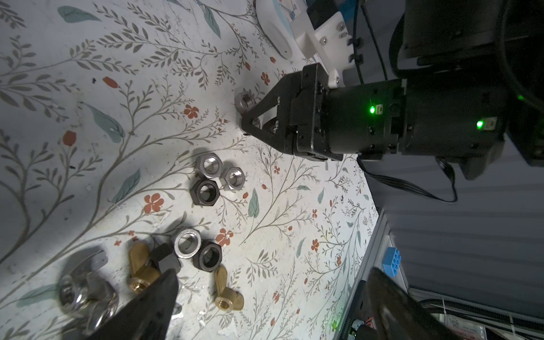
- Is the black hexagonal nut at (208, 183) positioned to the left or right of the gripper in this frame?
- left
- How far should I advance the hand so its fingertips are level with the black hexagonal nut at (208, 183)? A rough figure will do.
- approximately 10 centimetres
